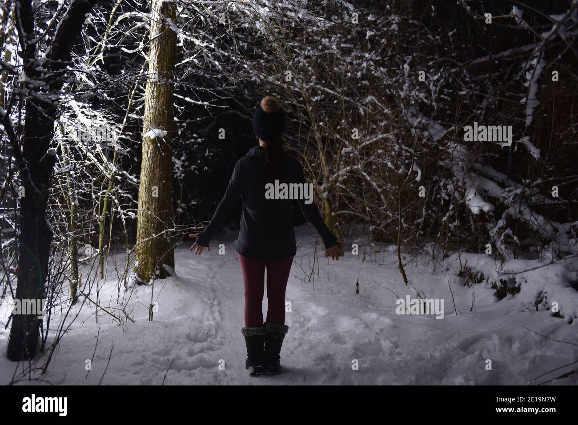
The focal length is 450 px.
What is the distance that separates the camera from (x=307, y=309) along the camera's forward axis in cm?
544

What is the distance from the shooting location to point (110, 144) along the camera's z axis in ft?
15.1

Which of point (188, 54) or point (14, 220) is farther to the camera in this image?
point (188, 54)

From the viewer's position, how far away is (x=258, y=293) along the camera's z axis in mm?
3553

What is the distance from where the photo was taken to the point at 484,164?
700cm

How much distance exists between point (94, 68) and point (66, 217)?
3069 mm

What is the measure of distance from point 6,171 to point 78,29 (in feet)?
4.00

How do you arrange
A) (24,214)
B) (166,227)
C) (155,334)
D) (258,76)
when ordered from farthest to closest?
1. (258,76)
2. (166,227)
3. (155,334)
4. (24,214)

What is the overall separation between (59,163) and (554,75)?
21.0 feet

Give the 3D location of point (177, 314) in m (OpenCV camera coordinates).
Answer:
(-1.26, 1.16, 5.14)

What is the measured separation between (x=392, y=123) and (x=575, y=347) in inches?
179

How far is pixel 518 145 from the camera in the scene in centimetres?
721

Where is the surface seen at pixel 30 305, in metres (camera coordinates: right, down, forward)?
(-1.98, 0.71, 3.47)

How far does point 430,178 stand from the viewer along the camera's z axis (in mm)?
7758

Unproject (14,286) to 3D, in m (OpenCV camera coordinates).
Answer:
(-2.80, 0.75, 4.61)

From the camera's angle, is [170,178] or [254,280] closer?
[254,280]

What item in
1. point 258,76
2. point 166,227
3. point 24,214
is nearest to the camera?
point 24,214

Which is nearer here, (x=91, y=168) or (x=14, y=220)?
(x=14, y=220)

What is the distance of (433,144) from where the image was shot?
277 inches

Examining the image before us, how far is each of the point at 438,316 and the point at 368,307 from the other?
0.92 meters

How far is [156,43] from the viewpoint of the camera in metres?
5.82

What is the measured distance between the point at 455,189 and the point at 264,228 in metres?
4.44

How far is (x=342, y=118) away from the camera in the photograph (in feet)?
27.7
